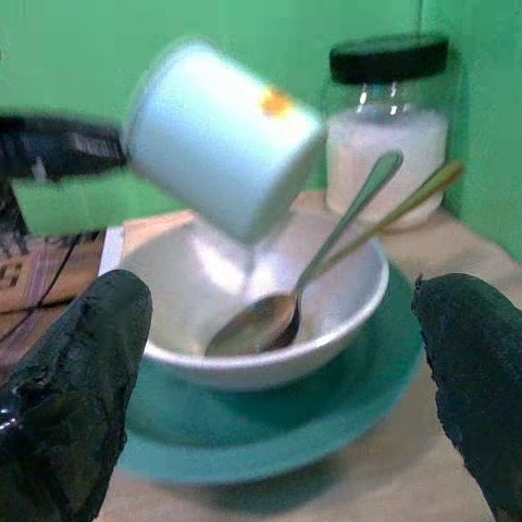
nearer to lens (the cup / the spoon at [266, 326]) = the cup
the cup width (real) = 0.09 m
